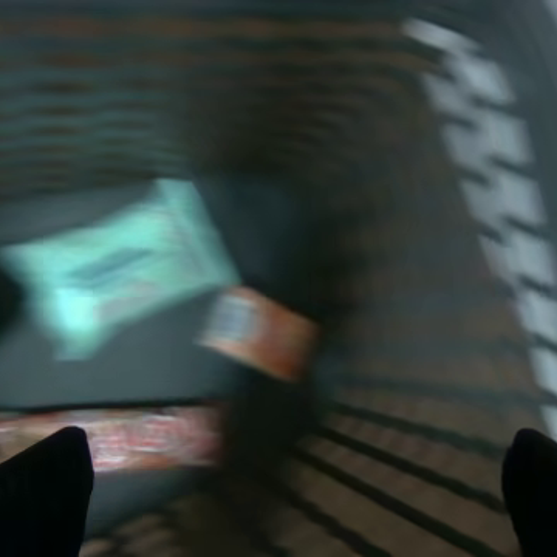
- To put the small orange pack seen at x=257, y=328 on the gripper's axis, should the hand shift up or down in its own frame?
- Shift down.
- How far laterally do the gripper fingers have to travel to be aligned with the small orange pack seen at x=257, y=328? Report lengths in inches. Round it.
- About 1 in to the left.
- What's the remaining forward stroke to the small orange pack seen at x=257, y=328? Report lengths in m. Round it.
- About 0.27 m along the axis.
